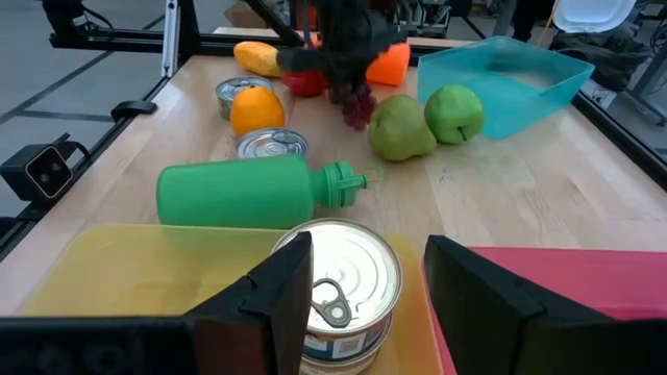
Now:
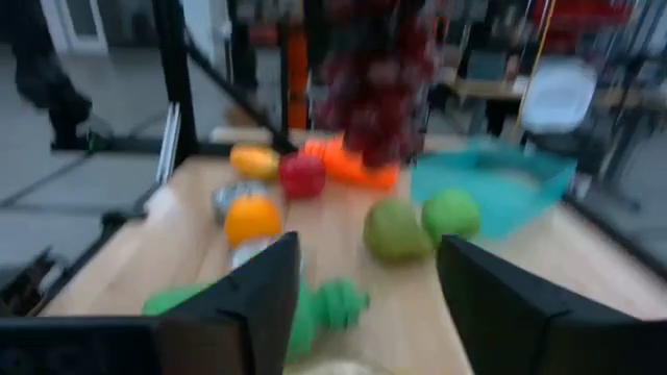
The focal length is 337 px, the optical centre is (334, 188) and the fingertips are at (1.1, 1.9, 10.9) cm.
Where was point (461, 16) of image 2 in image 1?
out of view
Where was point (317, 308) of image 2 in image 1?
[317, 183]
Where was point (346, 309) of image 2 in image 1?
[343, 185]
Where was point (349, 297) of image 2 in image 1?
[347, 173]
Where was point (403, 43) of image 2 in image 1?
out of view
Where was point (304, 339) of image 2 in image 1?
[304, 210]
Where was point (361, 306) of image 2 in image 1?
[358, 185]
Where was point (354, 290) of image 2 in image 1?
[353, 169]
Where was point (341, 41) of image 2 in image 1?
out of view
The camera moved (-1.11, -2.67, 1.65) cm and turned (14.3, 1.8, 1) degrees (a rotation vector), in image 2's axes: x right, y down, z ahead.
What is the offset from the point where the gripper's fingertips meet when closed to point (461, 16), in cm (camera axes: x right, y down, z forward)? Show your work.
In image 1: out of view, so can't triangulate
Depth by eye ≈ 23.3 cm
Right of the camera ≈ 8.8 cm
Down from the camera ≈ -12.1 cm
From the fingertips = (right, down, depth) − fingertips = (8.8, -12.1, 23.3) − (1.1, 1.9, 10.9) = (7.7, -14.0, 12.4) cm
If I closed now, would that point be between the fingertips? no
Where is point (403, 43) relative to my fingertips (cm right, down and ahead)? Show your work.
In image 1: out of view, so can't triangulate
Depth by eye ≈ 17.6 cm
Right of the camera = (x − centre x) × depth / focal length = (403 − 334) × 17.6 / 337 = 3.6 cm
Down from the camera = (y − centre y) × depth / focal length = (43 − 188) × 17.6 / 337 = -7.6 cm
From the fingertips = (right, down, depth) − fingertips = (3.6, -7.6, 17.6) − (1.1, 1.9, 10.9) = (2.5, -9.5, 6.7) cm
If I closed now, would that point be between the fingertips? no
